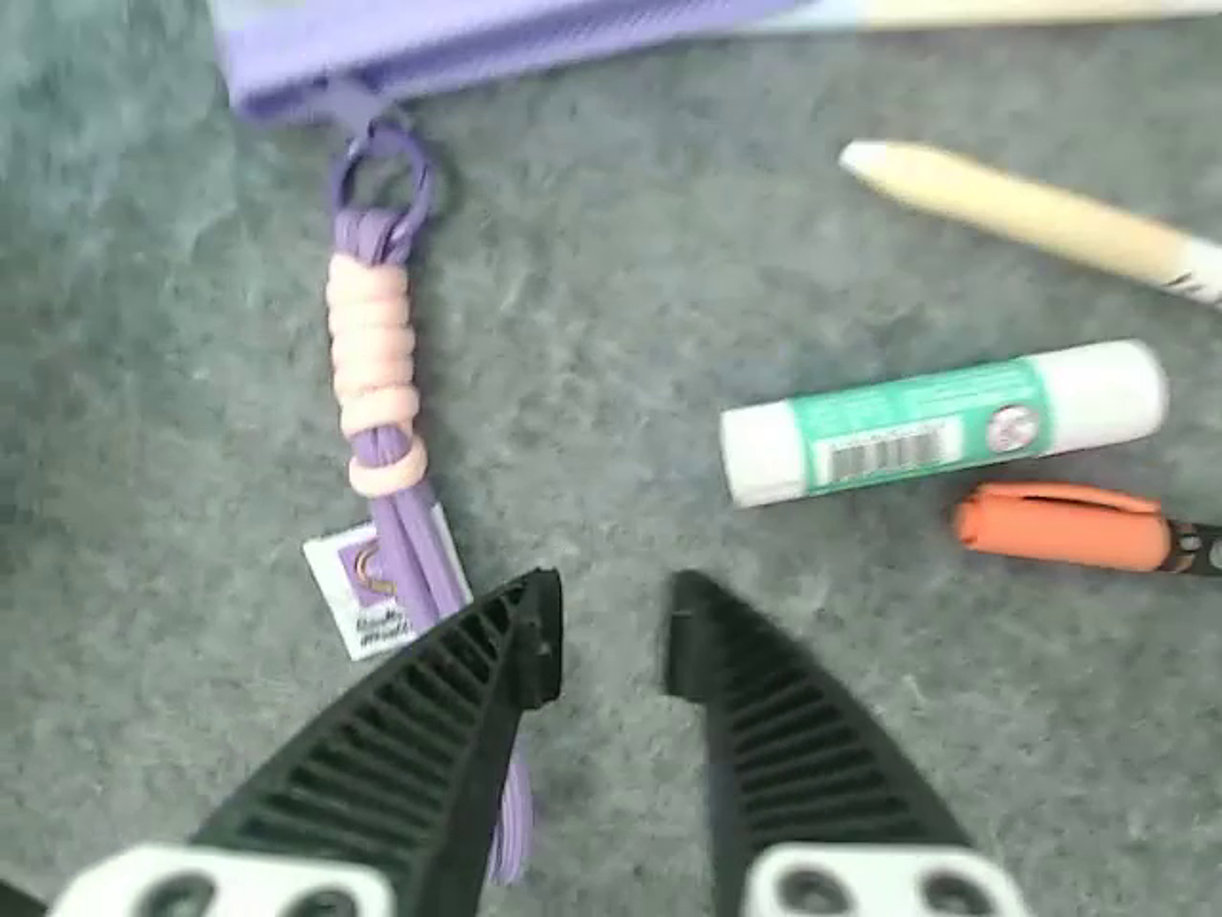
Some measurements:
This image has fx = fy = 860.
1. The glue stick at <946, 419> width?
19 mm.
